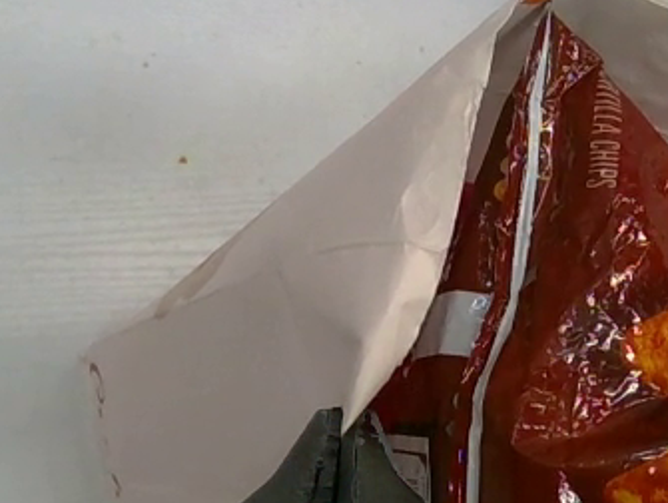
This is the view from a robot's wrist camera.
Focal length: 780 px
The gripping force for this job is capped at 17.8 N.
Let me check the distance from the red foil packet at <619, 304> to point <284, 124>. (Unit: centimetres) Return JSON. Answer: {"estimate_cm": 28.4}
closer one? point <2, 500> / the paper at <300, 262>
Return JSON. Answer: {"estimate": "paper at <300, 262>"}
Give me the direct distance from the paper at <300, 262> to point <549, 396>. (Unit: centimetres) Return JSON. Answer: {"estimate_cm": 5.5}
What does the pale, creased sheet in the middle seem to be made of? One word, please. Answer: Paper
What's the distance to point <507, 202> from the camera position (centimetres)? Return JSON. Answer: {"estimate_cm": 16.3}
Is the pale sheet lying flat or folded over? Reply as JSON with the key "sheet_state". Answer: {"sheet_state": "folded over"}
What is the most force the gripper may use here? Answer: The gripper may use at most 17.8 N.
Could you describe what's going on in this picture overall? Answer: A dark gripper is at the bottom edge, by the folded edge of a pale, creased sheet on a white surface. Next to the sheet, on the right, is a shiny red tortilla chip bag.
